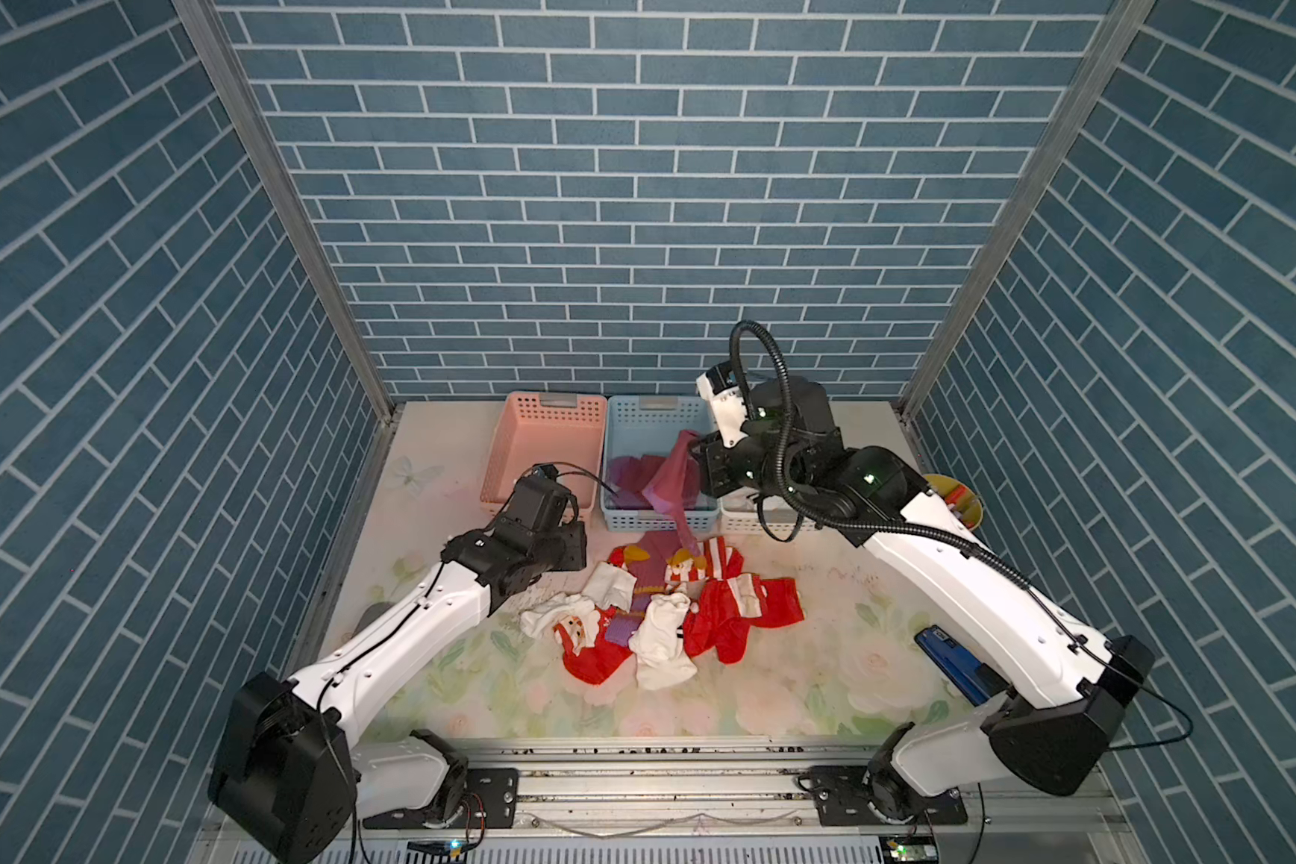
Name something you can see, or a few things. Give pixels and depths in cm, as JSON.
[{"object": "red white sock", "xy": [724, 613], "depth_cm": 89.4}]
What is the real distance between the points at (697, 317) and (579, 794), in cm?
83.7
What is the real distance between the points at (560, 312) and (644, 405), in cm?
25.4
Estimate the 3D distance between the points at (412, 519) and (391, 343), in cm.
36.6
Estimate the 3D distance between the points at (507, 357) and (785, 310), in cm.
57.7
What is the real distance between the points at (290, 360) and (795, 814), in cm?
103.8
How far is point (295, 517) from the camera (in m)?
0.943
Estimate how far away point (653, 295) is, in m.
1.047
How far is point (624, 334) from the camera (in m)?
1.118
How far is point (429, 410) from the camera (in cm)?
125.1
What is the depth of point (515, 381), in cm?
122.2
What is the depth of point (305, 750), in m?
0.394
